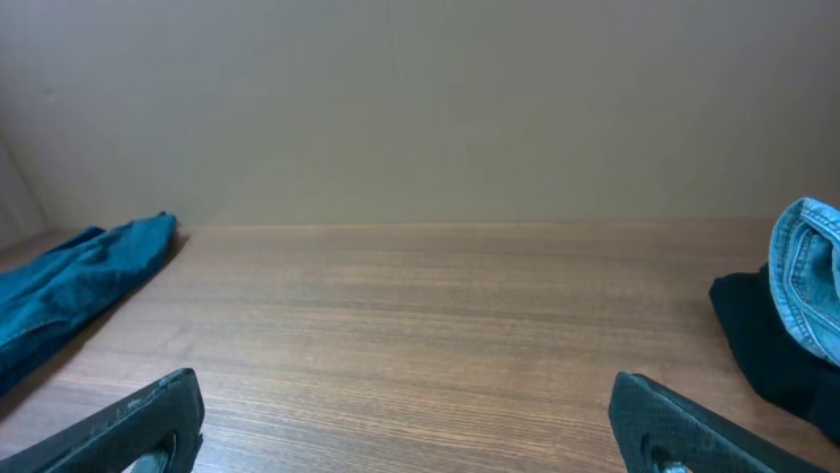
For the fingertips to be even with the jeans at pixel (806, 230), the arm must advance 187mm.
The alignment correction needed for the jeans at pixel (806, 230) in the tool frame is 259mm to the right and 43mm down.
